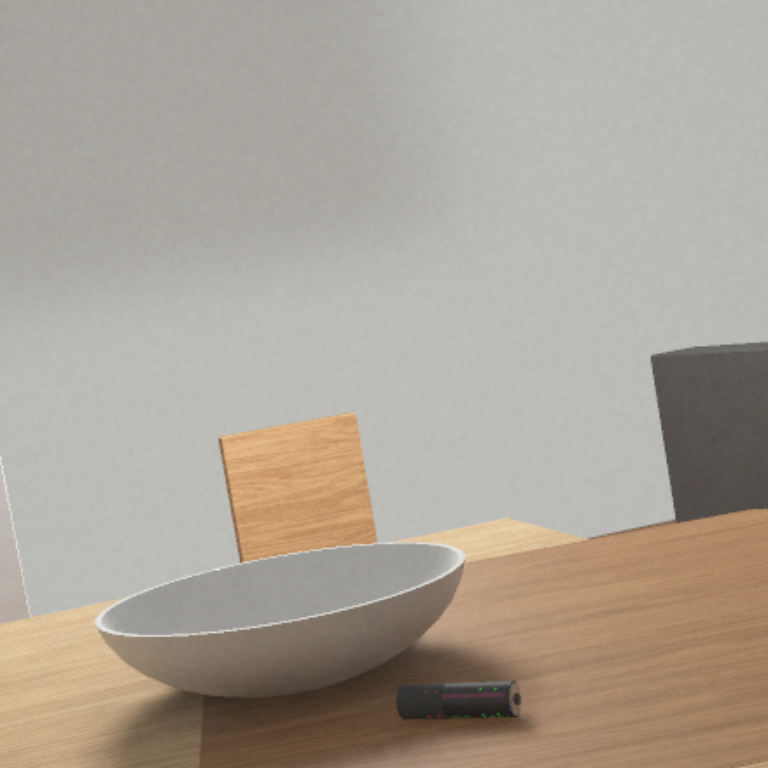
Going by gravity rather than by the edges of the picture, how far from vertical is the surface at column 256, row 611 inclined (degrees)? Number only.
48
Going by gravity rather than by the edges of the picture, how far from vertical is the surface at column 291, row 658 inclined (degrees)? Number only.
38
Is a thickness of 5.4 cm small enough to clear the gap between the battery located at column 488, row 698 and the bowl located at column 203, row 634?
No
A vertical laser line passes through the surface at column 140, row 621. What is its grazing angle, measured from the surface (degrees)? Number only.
31
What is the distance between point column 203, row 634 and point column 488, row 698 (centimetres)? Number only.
12.9
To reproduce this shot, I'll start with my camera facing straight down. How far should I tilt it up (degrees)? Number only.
88
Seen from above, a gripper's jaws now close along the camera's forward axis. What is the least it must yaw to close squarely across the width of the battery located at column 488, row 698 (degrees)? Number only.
24
